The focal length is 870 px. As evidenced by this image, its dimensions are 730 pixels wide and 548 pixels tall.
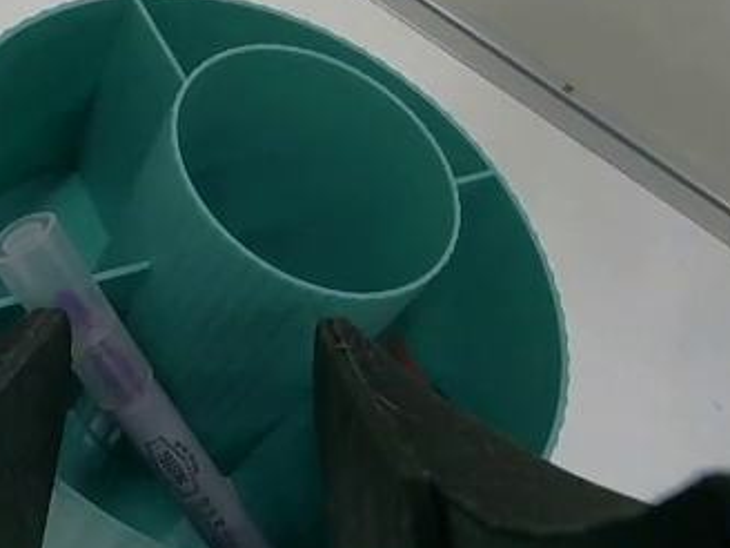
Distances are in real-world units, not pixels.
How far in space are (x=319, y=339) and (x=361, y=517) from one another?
4.8cm

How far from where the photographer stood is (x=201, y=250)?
0.15 m

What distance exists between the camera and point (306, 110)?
196 mm

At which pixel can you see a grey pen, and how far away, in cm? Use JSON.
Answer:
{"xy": [139, 422], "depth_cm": 15.9}

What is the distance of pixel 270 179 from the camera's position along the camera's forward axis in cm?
21.1

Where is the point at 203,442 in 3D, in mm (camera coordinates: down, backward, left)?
(38, -198, 37)

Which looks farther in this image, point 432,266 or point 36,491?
point 432,266

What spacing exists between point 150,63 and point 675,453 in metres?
0.25

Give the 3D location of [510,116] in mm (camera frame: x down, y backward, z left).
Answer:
(-75, -427, -68)

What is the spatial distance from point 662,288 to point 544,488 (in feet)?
1.13

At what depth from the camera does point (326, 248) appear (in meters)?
0.22

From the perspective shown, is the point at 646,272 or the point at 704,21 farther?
the point at 704,21

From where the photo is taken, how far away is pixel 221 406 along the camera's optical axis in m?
0.19

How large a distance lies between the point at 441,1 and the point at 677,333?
0.722ft

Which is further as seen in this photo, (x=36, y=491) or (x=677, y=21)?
(x=677, y=21)

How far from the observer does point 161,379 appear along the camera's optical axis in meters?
0.18

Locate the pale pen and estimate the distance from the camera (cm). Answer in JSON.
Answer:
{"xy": [114, 379], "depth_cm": 15.3}

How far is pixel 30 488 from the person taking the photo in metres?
0.12

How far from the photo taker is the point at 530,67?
19.49 inches

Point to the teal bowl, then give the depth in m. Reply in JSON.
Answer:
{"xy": [495, 353], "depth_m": 0.226}
